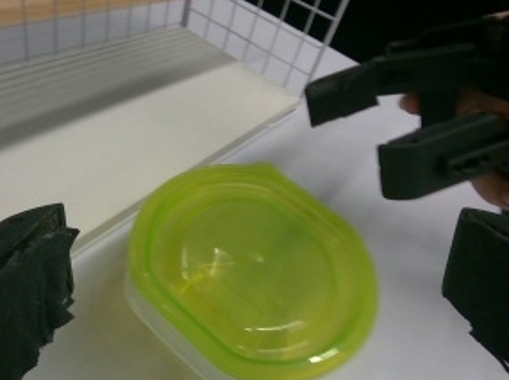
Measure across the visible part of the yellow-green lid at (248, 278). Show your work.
Actual span ~ 10.0 cm
Edges: (150, 196), (346, 359)
Span in the image = sqrt((346 - 150)**2 + (359 - 196)**2) = 255 px
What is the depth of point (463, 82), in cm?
19.6
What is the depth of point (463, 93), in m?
0.199
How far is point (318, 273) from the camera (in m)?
0.175
